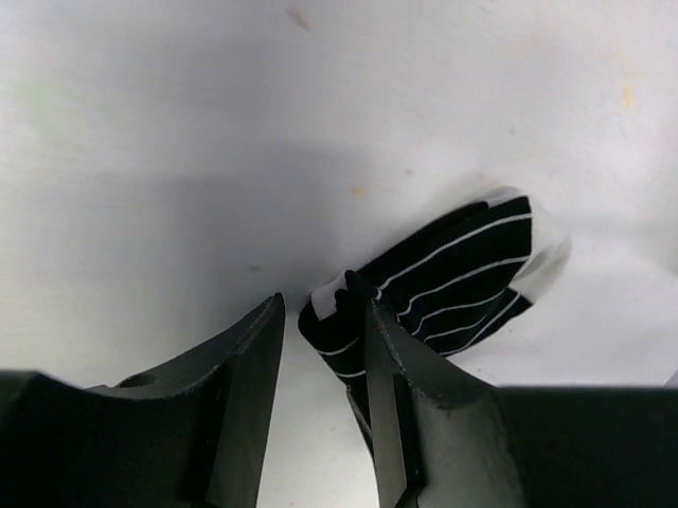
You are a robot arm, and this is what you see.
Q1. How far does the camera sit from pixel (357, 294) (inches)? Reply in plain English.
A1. Pixel (357, 294) lies at roughly 6 in from the camera.

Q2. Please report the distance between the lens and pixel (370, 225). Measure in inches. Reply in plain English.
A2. The distance between the lens and pixel (370, 225) is 6 in.

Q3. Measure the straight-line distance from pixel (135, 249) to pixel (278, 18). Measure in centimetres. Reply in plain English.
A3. The Euclidean distance from pixel (135, 249) to pixel (278, 18) measures 7 cm.

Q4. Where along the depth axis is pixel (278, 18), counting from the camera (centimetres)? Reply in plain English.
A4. The camera is separated from pixel (278, 18) by 10 cm.

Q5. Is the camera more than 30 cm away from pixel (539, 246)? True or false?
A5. false

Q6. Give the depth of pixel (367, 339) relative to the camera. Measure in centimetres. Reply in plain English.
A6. From the lens, pixel (367, 339) is about 13 cm away.

